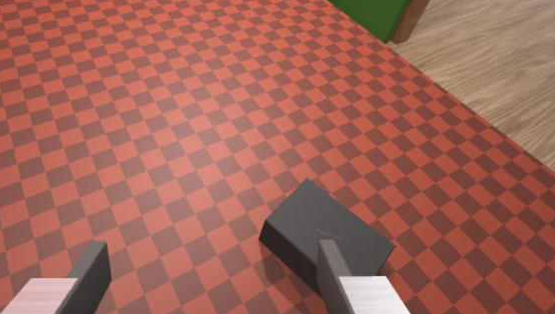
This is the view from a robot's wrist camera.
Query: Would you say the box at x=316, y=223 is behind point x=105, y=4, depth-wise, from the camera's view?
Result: no
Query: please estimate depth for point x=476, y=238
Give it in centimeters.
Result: Somewhere near 26 centimeters.
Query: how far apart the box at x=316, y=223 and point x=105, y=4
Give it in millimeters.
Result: Somewhere around 348 millimeters.
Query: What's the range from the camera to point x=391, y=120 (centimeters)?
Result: Its depth is about 32 centimeters.
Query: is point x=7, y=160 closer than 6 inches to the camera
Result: no
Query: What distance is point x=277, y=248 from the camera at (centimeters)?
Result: Somewhere near 21 centimeters.
